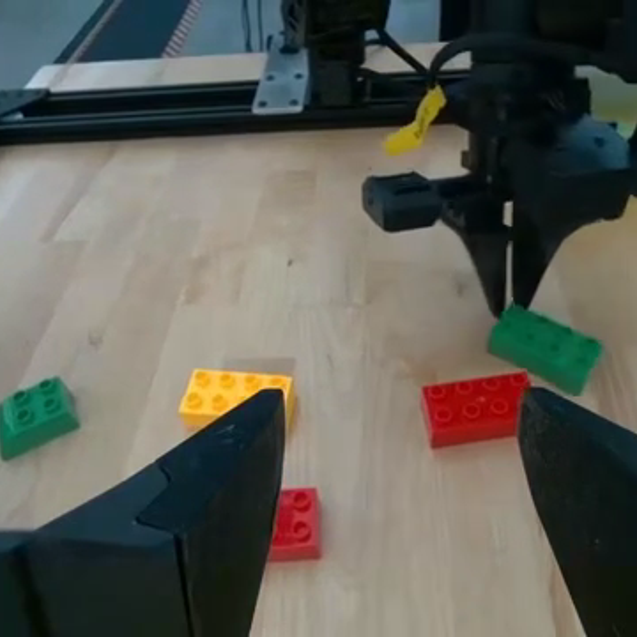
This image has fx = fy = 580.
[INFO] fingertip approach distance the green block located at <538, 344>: 233 millimeters
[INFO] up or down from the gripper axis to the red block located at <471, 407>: Down
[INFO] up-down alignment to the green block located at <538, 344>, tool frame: Down by 78 millimeters
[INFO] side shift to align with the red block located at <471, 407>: Right by 60 millimeters
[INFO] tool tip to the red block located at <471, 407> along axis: 195 millimeters
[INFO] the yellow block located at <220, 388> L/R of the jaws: Left
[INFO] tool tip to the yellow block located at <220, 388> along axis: 217 millimeters
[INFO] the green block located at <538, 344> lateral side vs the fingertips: Right
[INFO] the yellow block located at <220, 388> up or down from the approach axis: Down
